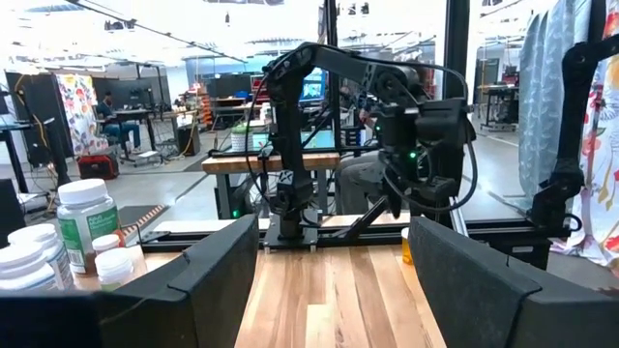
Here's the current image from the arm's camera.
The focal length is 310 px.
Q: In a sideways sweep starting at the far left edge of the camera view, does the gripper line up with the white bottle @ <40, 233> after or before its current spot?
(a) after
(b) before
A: b
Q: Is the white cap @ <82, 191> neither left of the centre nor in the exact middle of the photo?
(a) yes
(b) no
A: b
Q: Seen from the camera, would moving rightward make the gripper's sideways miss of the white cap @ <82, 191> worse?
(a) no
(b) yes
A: b
